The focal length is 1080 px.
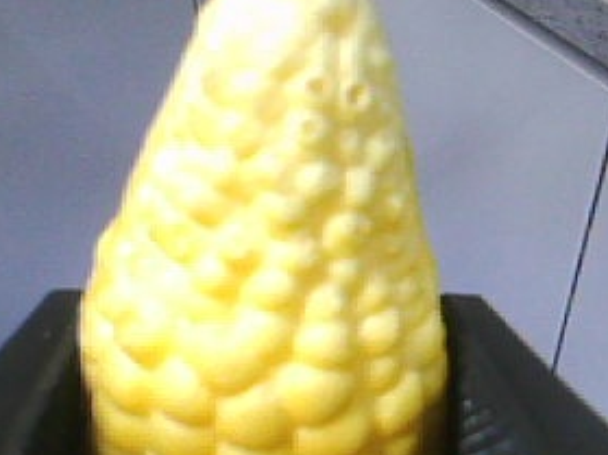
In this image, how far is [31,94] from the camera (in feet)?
2.88

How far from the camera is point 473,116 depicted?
2.304 ft

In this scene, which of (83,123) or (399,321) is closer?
(399,321)

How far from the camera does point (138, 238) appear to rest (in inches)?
3.94

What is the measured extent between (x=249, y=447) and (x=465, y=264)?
2.419 ft

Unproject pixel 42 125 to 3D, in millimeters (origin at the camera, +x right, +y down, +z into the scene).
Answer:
(-222, -87, 910)

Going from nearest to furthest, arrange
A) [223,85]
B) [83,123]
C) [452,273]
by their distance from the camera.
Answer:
[223,85], [452,273], [83,123]

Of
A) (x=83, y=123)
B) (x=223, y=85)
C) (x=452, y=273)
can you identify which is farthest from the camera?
(x=83, y=123)

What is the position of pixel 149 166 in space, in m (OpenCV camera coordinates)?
(-0.014, -0.006, 0.100)

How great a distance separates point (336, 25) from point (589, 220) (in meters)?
0.60

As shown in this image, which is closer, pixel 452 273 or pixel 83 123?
pixel 452 273

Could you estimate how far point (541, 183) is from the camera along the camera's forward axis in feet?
2.25

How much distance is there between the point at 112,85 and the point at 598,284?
17.82 inches

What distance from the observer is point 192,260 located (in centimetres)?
9.5

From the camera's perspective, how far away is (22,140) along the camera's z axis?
906 millimetres

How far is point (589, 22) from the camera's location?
1.824 ft

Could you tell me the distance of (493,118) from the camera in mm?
686

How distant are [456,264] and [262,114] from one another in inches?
29.43

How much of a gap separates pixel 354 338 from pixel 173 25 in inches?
34.14

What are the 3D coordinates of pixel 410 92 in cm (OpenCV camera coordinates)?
(7.3, -9.3, 73.5)

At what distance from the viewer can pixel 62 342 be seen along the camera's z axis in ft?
0.34
